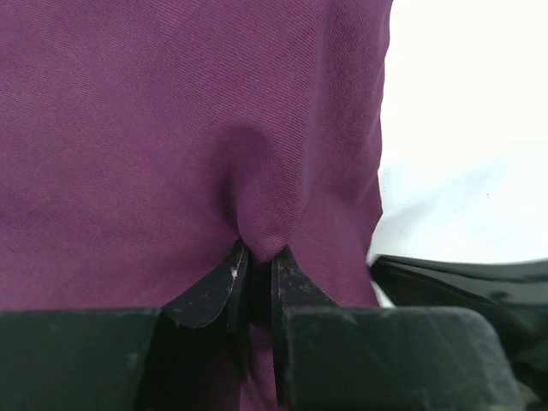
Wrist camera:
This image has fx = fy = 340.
Query: Need depth of the spot at (127, 38) from the camera. Roughly is fine.
Result: Depth: 12 cm.
Query: depth of the cloth located at (171, 128)
Roughly is fine.
Result: The camera is 13 cm from the cloth located at (171, 128).
Query: I'd like the distance from the camera to the spot at (507, 389). Roughly is fine.
Result: I'd say 3 cm.
Query: Which one's further back, the spot at (102, 65) or the spot at (107, 248)?
Result: The spot at (107, 248), I'd say.
Query: How far apart are the cloth located at (171, 128) and the spot at (266, 288) in real space, point to point? Roughly is fine.
Result: ~7 cm
